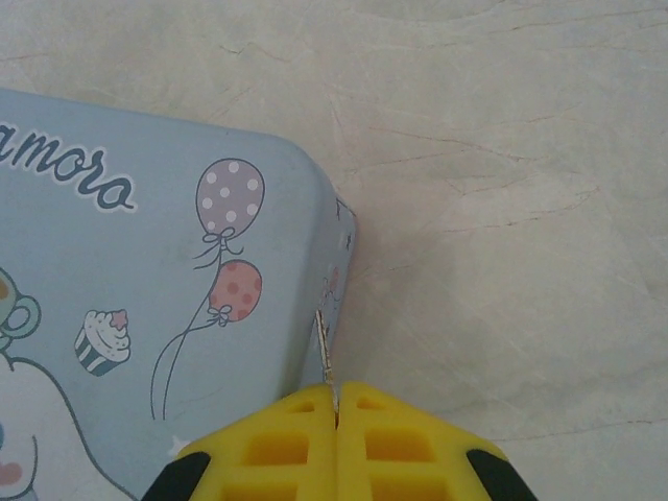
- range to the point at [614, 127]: 141 mm
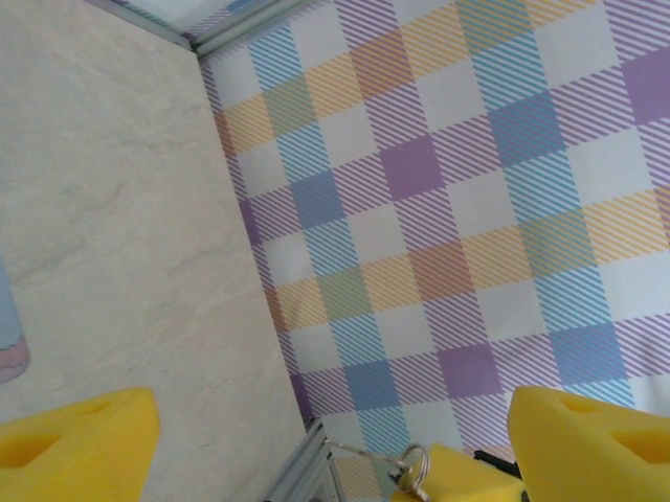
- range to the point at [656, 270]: 573 mm
